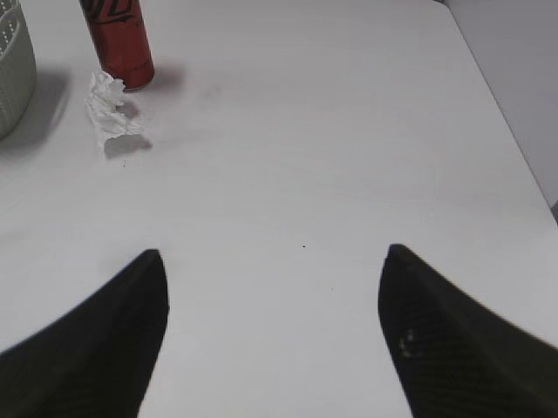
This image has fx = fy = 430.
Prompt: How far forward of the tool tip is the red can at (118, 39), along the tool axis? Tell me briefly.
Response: The red can at (118, 39): 358 mm.

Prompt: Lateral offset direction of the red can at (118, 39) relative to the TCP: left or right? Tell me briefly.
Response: I'm going with left.

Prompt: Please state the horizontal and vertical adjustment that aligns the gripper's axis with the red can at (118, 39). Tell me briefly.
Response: Go 151 mm to the left and 35 mm up.

